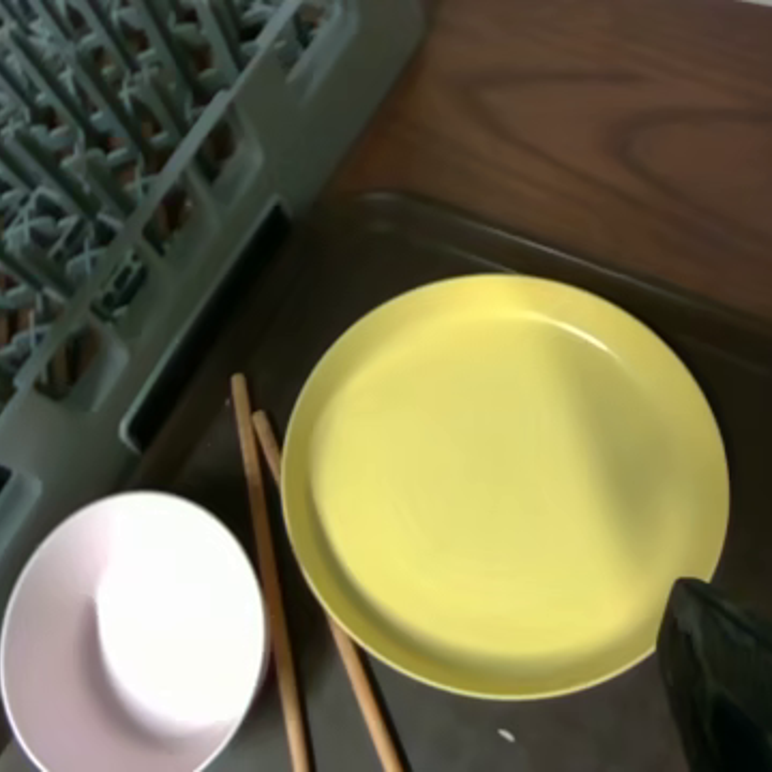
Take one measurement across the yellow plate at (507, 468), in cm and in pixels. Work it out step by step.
True span ≈ 18.6 cm
Edge pixels: (371, 652), (632, 317)
Span in the image = √((632 - 371)² + (652 - 317)²) = 425 px
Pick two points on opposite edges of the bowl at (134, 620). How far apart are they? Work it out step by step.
True span ≈ 11.3 cm
Edge pixels: (3, 632), (264, 632)
Span in the image = 264 - 3 = 261 px
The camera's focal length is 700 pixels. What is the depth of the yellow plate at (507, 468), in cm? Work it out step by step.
Depth = focal length · true span / span in the image = 700 · 18.6 / 425 = 30.6 cm
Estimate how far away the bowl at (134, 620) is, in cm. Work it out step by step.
Depth = focal length · true span / span in the image = 700 · 11.3 / 261 = 30.3 cm
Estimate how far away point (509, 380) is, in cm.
32.9
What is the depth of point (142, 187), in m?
0.41
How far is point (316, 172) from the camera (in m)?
0.39
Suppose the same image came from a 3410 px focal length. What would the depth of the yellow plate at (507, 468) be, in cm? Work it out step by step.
Depth = focal length · true span / span in the image = 3410 · 18.6 / 425 = 149.2 cm
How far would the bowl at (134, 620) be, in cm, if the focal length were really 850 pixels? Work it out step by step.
Depth = focal length · true span / span in the image = 850 · 11.3 / 261 = 36.8 cm
